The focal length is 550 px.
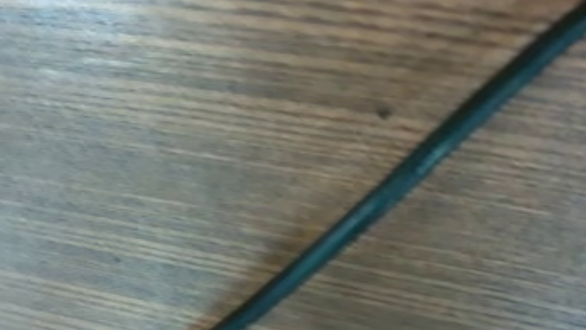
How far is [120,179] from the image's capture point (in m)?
0.143

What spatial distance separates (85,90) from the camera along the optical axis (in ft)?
0.448

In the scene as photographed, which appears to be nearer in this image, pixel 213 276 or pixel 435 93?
pixel 435 93

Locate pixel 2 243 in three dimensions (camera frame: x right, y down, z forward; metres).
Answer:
(-0.088, 0.024, 0.157)

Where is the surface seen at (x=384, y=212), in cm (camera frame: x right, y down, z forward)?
(2.2, 1.2, 13.5)

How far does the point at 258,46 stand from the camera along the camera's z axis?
0.127 meters

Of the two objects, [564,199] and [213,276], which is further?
[213,276]

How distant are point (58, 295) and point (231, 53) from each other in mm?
93

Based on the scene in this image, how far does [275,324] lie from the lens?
151 millimetres

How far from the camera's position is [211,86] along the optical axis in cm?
13.2

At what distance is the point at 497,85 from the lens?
122 millimetres

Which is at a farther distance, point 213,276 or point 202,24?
point 213,276

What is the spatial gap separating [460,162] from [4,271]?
13.6 centimetres

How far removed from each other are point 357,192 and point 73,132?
7.6 cm

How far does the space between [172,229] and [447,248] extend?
0.071 m

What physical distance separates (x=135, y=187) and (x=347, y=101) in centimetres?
6.0

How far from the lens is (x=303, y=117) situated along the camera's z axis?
0.429 feet

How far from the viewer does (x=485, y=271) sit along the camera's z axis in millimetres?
137

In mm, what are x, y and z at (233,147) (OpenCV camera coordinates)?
(-15, -4, 136)

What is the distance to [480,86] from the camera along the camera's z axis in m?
0.123

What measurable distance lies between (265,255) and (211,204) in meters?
0.020
